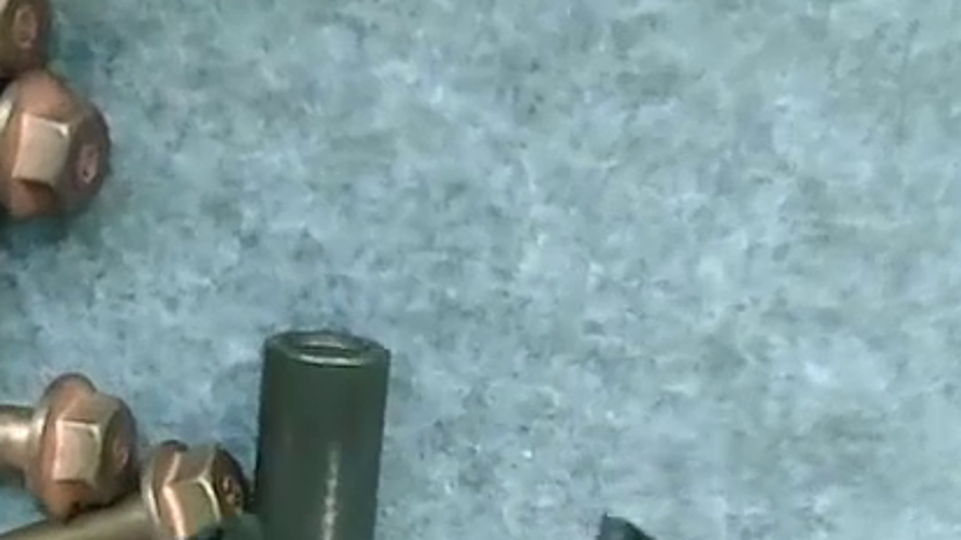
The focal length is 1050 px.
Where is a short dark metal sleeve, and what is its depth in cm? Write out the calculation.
Location: (322, 401)
Endpoints: (257, 459), (377, 469)
Size in pixels = √((377 − 257)² + (469 − 459)²) = 120 px
Real size ≈ 1.7 cm
Depth = focal length × real size / size in pixels = 1050 × 1.7 / 120 = 14.9 cm
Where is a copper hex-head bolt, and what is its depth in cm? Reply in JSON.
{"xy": [194, 487], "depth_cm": 14.5}
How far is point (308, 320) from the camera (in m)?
0.152
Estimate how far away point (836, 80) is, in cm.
13.7
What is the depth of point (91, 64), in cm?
14.9
